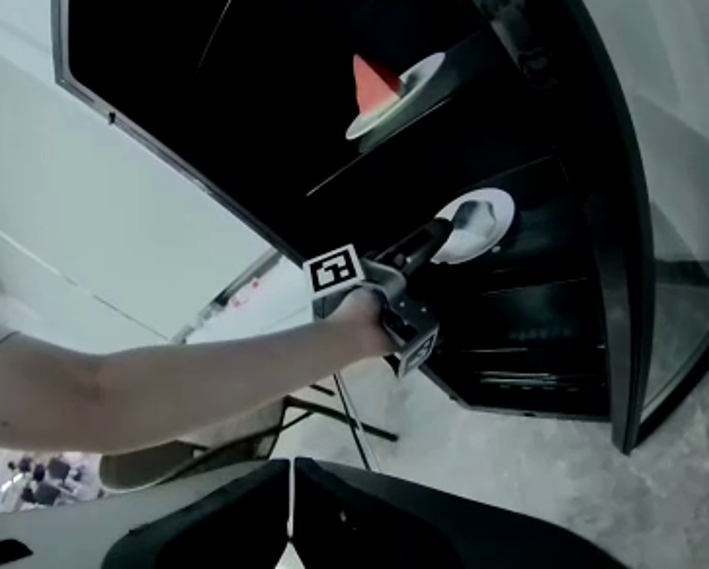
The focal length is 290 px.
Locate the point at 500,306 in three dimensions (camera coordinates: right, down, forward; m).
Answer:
(0.327, 0.042, 0.648)

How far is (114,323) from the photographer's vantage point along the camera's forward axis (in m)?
1.917

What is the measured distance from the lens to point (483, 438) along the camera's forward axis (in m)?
0.653

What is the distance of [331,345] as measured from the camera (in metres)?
0.278

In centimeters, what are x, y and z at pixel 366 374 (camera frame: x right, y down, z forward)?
(5.0, 33.0, 107.0)

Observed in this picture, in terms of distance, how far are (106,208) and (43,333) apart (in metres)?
3.164

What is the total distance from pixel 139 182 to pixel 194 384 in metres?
1.180

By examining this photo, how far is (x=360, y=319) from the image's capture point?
1.006ft

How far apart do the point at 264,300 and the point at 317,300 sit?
101.1 centimetres

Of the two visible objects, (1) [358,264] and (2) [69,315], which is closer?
(1) [358,264]

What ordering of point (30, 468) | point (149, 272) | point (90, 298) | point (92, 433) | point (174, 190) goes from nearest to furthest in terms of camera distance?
point (92, 433) < point (174, 190) < point (149, 272) < point (90, 298) < point (30, 468)

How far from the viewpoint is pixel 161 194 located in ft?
3.351

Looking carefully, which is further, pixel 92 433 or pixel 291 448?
pixel 291 448

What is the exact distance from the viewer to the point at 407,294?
1.064 feet

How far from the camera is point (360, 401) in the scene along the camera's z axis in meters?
1.013

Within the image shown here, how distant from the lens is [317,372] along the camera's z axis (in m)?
0.266

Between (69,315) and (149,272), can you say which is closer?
(149,272)

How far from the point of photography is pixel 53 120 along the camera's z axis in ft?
2.415

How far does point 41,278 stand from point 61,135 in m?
1.607

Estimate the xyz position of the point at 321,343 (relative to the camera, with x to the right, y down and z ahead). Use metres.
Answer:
(-0.030, 0.055, 0.273)

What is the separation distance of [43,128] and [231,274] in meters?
1.099

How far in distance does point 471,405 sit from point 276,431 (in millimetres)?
473

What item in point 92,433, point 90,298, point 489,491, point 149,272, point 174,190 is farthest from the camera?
point 90,298
